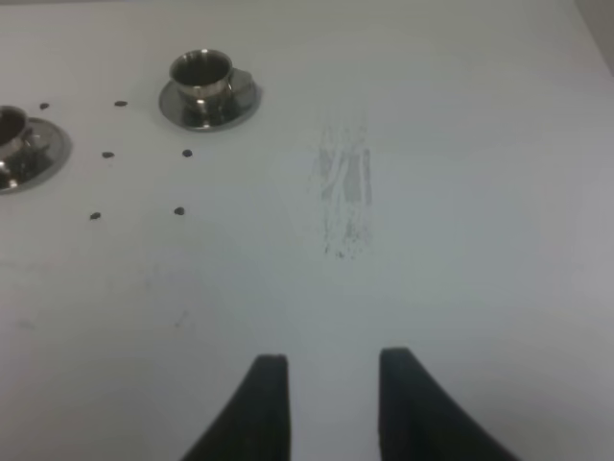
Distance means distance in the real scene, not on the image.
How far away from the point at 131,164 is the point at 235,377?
23.5cm

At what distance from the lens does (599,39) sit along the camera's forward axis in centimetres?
60.8

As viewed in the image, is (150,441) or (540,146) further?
(540,146)

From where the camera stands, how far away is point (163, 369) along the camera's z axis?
0.384 metres

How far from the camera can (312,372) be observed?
37.7cm

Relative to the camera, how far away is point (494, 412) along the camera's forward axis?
355mm

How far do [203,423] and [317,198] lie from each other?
20.2 centimetres

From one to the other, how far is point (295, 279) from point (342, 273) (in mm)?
35

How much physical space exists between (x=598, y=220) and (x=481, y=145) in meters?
0.115

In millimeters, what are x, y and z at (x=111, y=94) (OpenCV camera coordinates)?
(-194, -140, 584)

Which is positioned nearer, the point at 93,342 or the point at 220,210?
the point at 93,342

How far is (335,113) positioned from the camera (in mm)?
548

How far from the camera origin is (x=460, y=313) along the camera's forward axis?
400mm

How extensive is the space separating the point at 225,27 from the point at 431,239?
370 mm

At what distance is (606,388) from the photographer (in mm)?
96

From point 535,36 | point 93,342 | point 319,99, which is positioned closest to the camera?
point 93,342

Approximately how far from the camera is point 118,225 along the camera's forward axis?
470mm

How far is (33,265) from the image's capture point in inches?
17.58

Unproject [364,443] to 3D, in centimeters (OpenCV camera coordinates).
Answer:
(3.5, 12.4, 34.6)

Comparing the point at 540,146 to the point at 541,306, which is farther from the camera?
the point at 540,146

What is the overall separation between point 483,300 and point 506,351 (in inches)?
1.59

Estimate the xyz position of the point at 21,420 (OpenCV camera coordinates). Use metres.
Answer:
(-0.178, 0.116, 0.366)

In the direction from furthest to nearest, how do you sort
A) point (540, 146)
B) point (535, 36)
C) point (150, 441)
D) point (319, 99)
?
point (535, 36) > point (319, 99) > point (540, 146) > point (150, 441)
